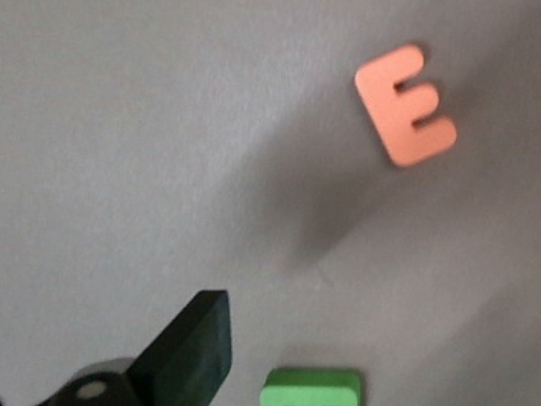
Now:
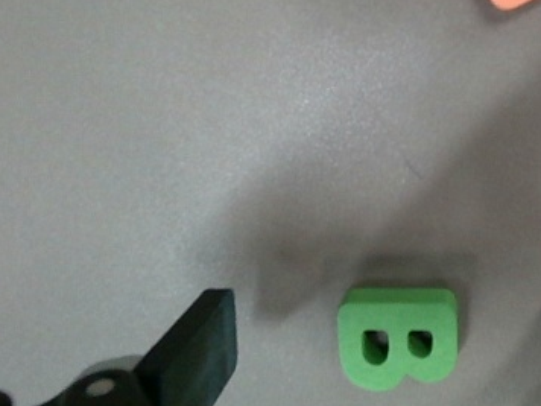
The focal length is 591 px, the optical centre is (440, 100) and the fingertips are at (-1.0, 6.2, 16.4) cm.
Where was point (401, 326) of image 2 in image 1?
[313, 404]
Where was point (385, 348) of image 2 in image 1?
out of view
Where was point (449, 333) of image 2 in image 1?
out of view
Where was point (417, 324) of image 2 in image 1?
[325, 403]
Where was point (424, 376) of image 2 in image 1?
out of view
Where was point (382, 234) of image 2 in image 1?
[299, 330]
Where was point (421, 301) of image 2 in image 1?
[330, 386]
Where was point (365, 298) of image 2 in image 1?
[284, 382]
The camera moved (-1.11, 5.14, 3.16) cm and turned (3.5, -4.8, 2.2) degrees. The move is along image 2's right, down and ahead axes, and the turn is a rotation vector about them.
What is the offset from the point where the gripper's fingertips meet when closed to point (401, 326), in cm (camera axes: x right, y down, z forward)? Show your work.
In image 1: (313, 404)
Lens distortion: small
Corrected for the turn = (313, 404) rotated by (-3.5, 4.8, -2.2) degrees = (373, 450)
Parallax in y = 450 - 326 = 124 px
Pixels from centre = 450 - 100 = 350 px
Depth = (focal length * move down - pixels from centre * move ahead) / parallax = (591 * 5.14 - 350 * 3.16) / 124 = (3037.74 - 1106) / 124 = 1931.74 / 124 = 15.6 cm
Right of the camera = (x - centre x) * depth / focal length = (401 - 440) * 15.6 / 591 = -1.0 cm
Down from the camera = (y - centre y) * depth / focal length = (326 - 100) * 15.6 / 591 = 6.0 cm
Offset = (right, down, depth) - fingertips = (-1.0, 6.0, 15.6) - (-1.0, 6.2, 16.4) = (0.0, -0.2, -0.8) cm
Would closing now pinch that exact spot? yes
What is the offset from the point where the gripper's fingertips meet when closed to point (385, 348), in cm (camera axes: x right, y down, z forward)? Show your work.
In image 1: out of view, so can't triangulate
Depth by eye: about 15.9 cm
Right of the camera = (x - centre x) * depth / focal length = (385 - 440) * 15.9 / 591 = -1.5 cm
Down from the camera = (y - centre y) * depth / focal length = (348 - 100) * 15.9 / 591 = 6.7 cm
Offset = (right, down, depth) - fingertips = (-1.5, 6.7, 15.9) - (-1.0, 6.2, 16.4) = (-0.5, 0.5, -0.5) cm
Would closing now pinch that exact spot? yes
